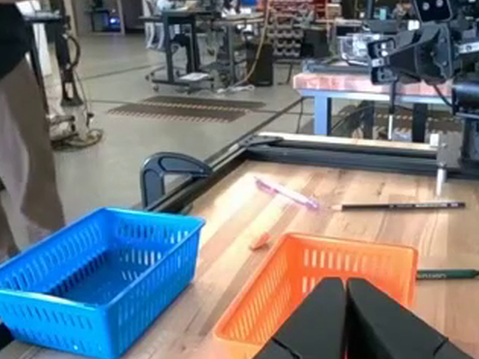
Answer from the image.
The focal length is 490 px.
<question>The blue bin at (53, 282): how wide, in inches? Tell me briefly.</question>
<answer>The blue bin at (53, 282) has a width of 6.3 inches.</answer>
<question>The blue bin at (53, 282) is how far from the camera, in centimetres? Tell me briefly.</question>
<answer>The blue bin at (53, 282) sits 41.3 centimetres from the camera.</answer>
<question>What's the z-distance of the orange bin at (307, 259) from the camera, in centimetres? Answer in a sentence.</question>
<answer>Seen from the camera, the orange bin at (307, 259) lies at a depth of 41.4 centimetres.</answer>
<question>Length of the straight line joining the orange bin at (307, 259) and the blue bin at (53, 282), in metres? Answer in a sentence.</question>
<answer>A string stretched from the orange bin at (307, 259) to the blue bin at (53, 282) would measure 0.215 metres.</answer>
